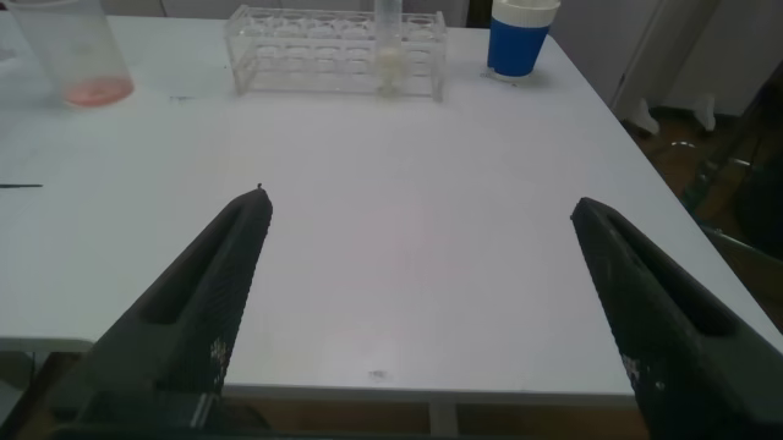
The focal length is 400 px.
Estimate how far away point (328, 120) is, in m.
0.42
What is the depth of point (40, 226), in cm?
30.5
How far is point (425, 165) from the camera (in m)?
0.37
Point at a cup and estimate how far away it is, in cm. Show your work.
Pixel: (523, 17)
Opposite edges: (491, 37), (543, 41)
Span in the image = √((543 − 491)² + (41 − 37)²) = 52 px
True span ≈ 6.2 cm
Distance from the camera = focal length × true span / span in the image = 400 × 6.2 / 52 = 47.7 cm
